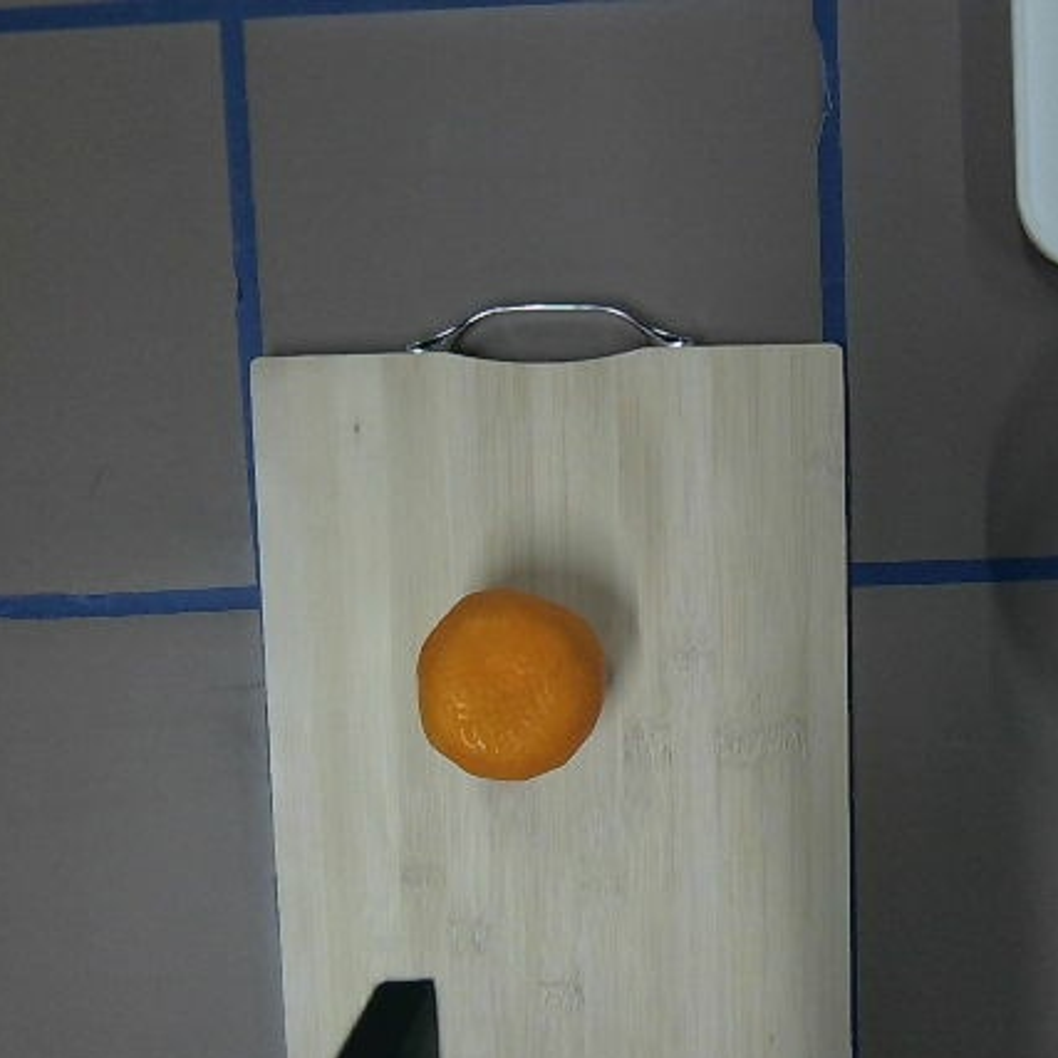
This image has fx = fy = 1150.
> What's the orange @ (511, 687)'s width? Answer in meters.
Around 0.068 meters across.
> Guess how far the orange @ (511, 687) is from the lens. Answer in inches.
Looks like 16.1 inches.
